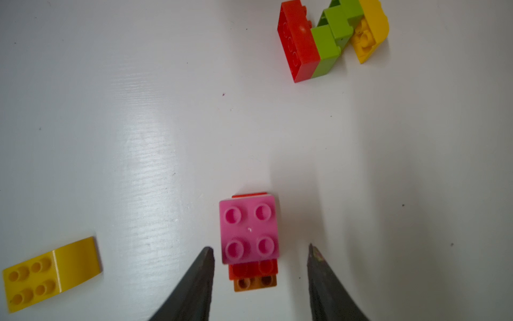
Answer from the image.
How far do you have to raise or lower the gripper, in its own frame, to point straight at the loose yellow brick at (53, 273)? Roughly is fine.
Down by 5 cm
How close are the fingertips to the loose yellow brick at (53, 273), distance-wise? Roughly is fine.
About 17 cm
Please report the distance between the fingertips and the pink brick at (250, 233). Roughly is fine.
About 2 cm
